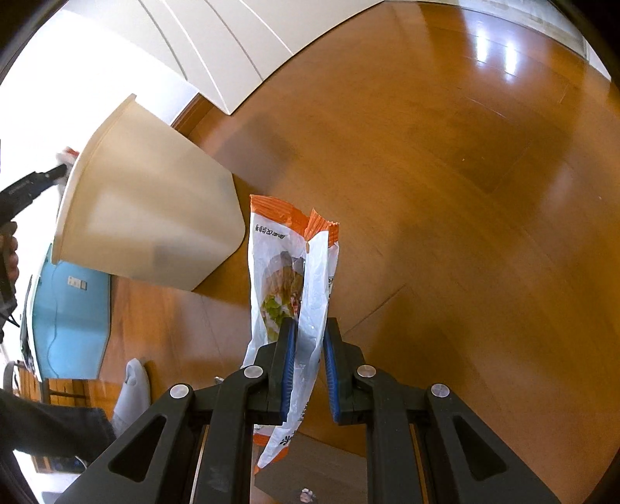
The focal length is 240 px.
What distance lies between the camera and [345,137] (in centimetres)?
27.9

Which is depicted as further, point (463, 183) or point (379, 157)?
point (379, 157)

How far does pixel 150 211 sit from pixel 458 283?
293 mm

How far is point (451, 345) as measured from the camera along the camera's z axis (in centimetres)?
15.6

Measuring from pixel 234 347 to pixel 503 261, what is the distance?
1.018 ft

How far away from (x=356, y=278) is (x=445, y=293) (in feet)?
0.28

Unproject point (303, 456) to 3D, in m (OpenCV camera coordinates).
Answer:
(-0.004, 0.197, 0.189)

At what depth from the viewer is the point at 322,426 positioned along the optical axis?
7.63 inches

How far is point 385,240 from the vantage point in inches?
8.46

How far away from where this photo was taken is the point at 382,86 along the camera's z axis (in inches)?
10.65

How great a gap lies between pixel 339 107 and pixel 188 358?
463 millimetres

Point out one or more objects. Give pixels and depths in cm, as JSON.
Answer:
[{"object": "bin", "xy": [155, 217], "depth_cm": 20.7}]

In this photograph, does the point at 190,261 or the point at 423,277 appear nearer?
the point at 423,277

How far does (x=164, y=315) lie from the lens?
413 mm

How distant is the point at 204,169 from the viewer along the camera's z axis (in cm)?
30.6

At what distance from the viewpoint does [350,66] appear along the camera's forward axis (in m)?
0.33

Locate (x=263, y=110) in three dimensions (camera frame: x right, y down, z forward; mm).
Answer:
(-95, -340, 435)

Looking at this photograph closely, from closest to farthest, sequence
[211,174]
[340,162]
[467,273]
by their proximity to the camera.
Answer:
[467,273] → [340,162] → [211,174]
